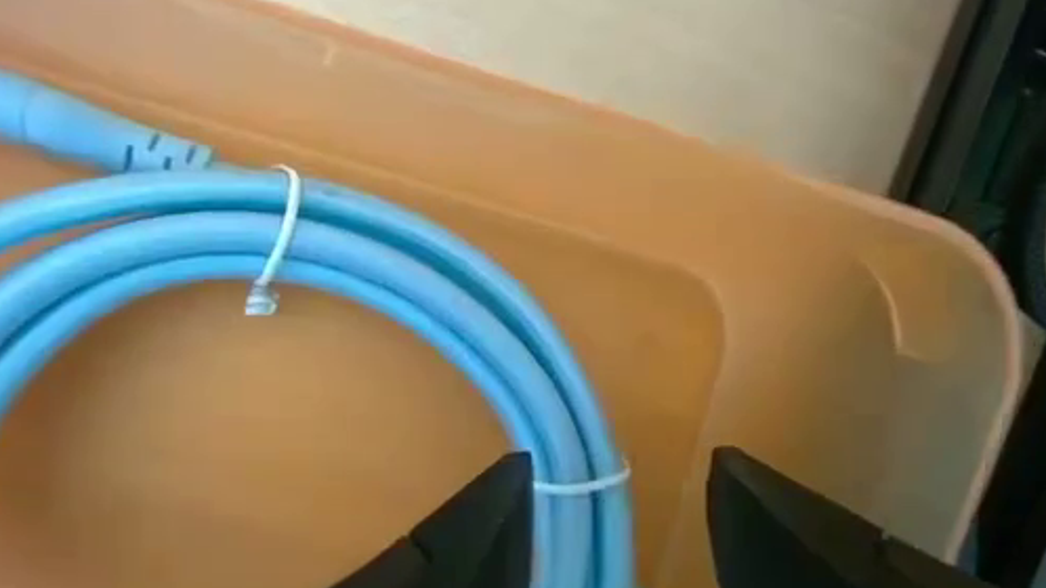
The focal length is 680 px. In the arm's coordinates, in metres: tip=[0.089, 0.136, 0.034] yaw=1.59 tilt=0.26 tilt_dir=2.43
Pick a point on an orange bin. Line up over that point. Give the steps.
Orange bin: at (227, 448)
Spot straight below the gripper: (592, 444)
Gap right in the image ≈ -0.073 m
Gap up in the image ≈ -0.007 m
Image right, in the arm's axes = (cos(yaw), sin(yaw)) = (cos(1.59), sin(1.59)) = (-0.019, 1.000)
Image up, in the arm's axes = (-sin(yaw), cos(yaw)) = (-1.000, -0.019)
Move = gap right * image right + gap up * image up = -0.073 * (-0.019, 1.000) + (-0.007) * (-1.000, -0.019) = (0.008, -0.073) m
Goal = tip + move = (0.089, 0.136) + (0.008, -0.073) = (0.097, 0.063) m
Length of the move = sqrt(0.008^2 + (-0.073)^2) = 0.073 m
Lined up already (within 0.02 m)? 0.073 >= 0.02, so no
